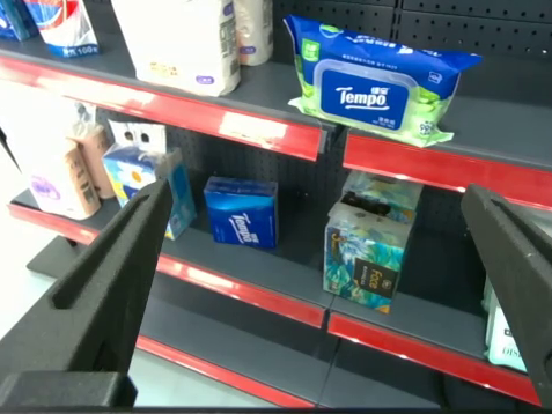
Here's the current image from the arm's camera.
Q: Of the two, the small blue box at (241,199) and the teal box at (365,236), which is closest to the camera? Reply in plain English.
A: Checking the small blue box at (241,199) against the teal box at (365,236), the one with less depth is the teal box.
